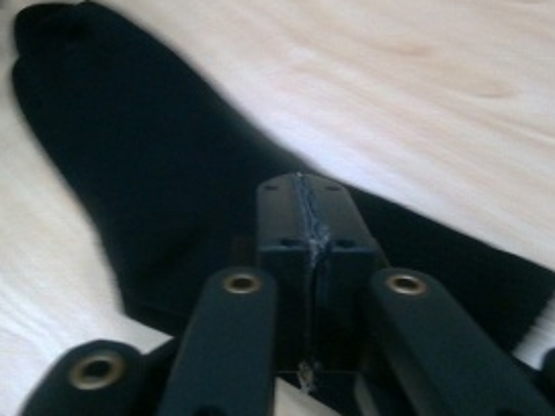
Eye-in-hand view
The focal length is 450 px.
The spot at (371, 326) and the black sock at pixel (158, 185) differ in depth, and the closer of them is the spot at (371, 326).
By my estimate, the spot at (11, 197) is 19.6 centimetres from the camera.
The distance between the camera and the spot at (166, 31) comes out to 24.0 centimetres.
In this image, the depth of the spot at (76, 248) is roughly 18.2 centimetres.
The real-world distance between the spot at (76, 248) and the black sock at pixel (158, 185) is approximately 4.3 centimetres.
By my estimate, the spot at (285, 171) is 19.0 centimetres from the camera.
